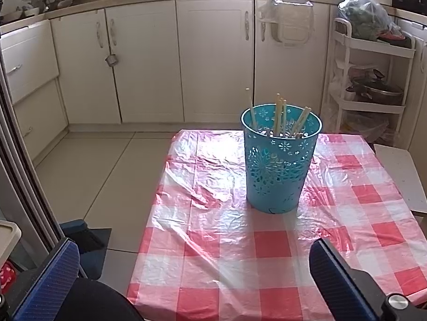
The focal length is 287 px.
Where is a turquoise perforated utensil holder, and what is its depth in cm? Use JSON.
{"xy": [280, 162], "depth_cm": 41.5}
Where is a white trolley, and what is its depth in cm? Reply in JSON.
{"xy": [371, 81], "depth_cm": 110.3}
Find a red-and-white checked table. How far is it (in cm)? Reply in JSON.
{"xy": [232, 267], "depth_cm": 39.2}
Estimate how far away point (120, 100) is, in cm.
153.5
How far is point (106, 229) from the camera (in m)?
1.037
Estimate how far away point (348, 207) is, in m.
0.477
